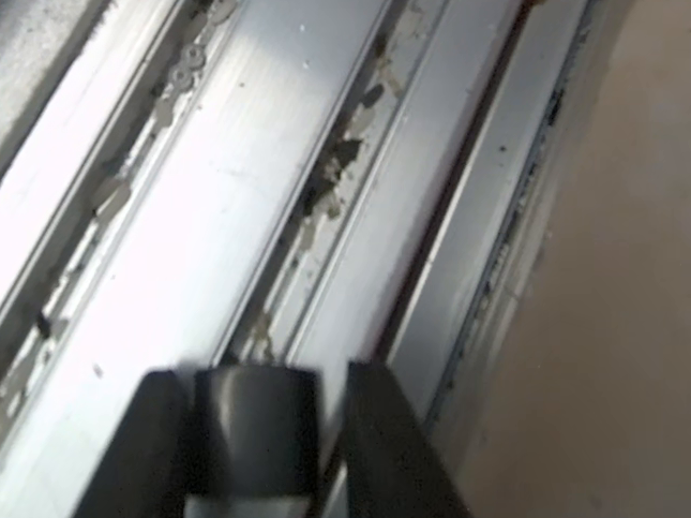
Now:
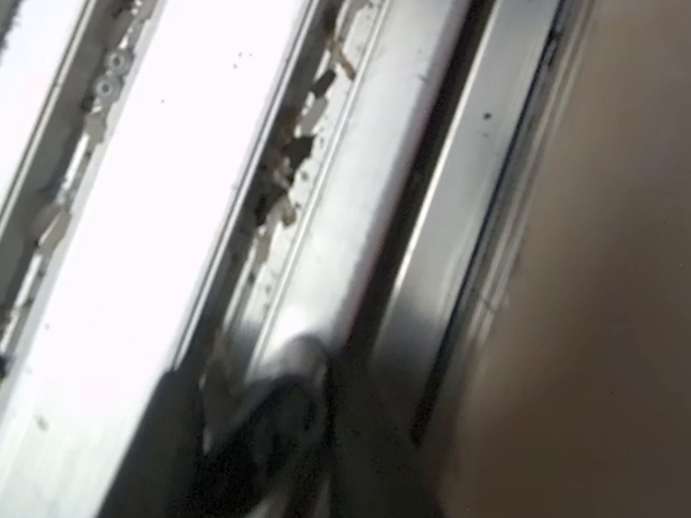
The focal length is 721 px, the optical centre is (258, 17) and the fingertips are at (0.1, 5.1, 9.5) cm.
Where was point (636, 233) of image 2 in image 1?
[639, 242]
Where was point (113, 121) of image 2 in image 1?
[181, 109]
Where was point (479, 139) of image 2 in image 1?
[495, 168]
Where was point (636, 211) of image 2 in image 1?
[639, 223]
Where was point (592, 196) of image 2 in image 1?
[604, 208]
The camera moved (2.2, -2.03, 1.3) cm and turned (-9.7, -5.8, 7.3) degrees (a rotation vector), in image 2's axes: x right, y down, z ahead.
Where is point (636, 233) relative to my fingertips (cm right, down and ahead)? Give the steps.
Match in image 1: (639, 242)
Lens distortion: small
Corrected for the turn = (639, 242) rotated by (9.7, 5.8, -7.3) degrees = (742, 68)
Shift in y = 68 − 233 = -165 px
Pixels from centre = 68 − 17 = 51 px
Depth = (focal length × move down − pixels from centre × move ahead) / shift = (721 × (-2.03) − 51 × 1.3) / (-165) = (-1463.63 − 66.3) / (-165) = -1529.93 / (-165) = 9.3 cm
Right of the camera ≈ 4.9 cm
Down from the camera ≈ 2.6 cm
Offset = (right, down, depth) − fingertips = (4.9, 2.6, 9.3) − (0.1, 5.1, 9.5) = (4.8, -2.5, -0.2) cm
Is that point where the fingertips would close? no
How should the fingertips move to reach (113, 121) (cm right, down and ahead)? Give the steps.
Match in image 1: (181, 109)
Lens distortion: small
Corrected for the turn = (181, 109) rotated by (9.7, 5.8, -7.3) degrees = (259, -9)
Shift in x = 259 − 113 = 146 px
Pixels from centre = 259 − 258 = 1 px
Depth = (focal length × move right − pixels from centre × move ahead) / shift = (721 × 2.2 − 1 × 1.3) / 146 = (1586.2 − 1.3) / 146 = 1584.9 / 146 = 10.9 cm
Right of the camera = (x − centre x) × depth / focal length = (113 − 258) × 10.9 / 721 = -2.2 cm
Down from the camera = (y − centre y) × depth / focal length = (121 − 17) × 10.9 / 721 = 1.6 cm
Offset = (right, down, depth) − fingertips = (-2.2, 1.6, 10.9) − (0.1, 5.1, 9.5) = (-2.3, -3.5, 1.4) cm
Is that point where the fingertips would close? no
